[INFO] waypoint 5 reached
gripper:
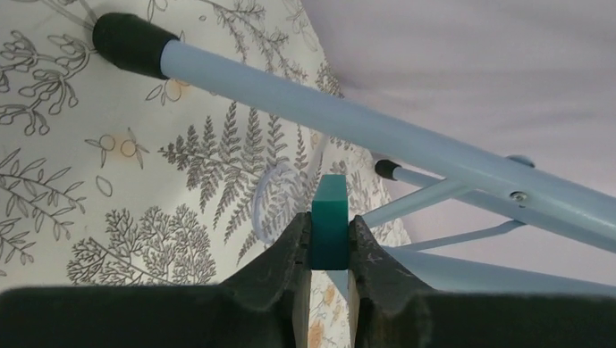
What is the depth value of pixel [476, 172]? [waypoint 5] 12.6 centimetres
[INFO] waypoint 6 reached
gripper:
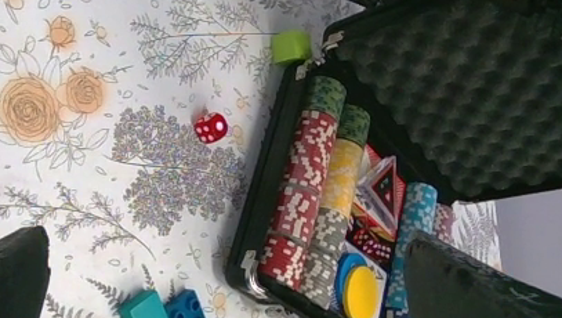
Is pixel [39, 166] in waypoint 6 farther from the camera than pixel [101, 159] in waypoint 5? yes
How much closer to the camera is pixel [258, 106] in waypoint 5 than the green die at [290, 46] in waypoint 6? 37.6 centimetres
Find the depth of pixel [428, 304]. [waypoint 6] 13.0 centimetres
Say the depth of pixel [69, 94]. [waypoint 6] 36.0 centimetres
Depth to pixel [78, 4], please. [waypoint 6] 37.2 centimetres
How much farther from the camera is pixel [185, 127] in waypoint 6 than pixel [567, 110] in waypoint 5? 17.4 centimetres
